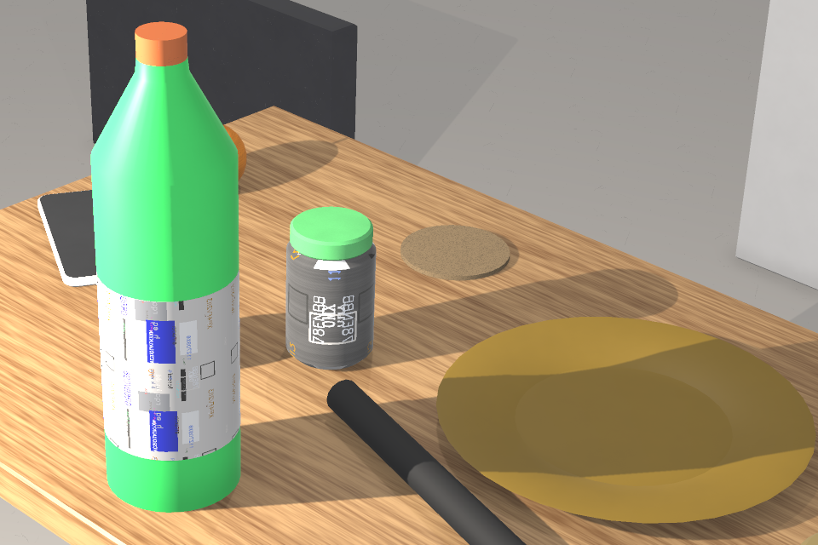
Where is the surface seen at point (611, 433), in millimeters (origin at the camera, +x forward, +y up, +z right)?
(1278, -111, 140)

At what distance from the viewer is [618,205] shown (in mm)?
3405

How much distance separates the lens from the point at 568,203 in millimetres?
3407

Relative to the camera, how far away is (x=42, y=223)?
153.2 centimetres

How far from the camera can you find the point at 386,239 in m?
1.529

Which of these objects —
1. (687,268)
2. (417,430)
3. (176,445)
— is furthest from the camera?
(687,268)

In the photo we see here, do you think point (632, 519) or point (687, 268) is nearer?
point (632, 519)

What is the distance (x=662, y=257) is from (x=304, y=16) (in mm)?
752

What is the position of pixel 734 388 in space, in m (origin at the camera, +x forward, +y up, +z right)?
(1.325, -0.083, 0.233)

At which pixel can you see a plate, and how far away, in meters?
[625,420], 1.294 meters

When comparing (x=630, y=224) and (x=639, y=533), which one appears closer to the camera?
(x=639, y=533)

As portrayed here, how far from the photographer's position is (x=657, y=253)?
324.4 centimetres

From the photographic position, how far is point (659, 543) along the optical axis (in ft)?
3.857

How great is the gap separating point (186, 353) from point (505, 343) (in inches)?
12.18

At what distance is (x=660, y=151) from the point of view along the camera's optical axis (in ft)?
11.888

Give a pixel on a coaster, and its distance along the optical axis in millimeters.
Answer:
[455, 252], 1505 millimeters

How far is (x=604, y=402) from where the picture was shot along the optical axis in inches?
51.70

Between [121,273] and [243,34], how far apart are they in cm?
207.9

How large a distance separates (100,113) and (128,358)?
95.58 inches
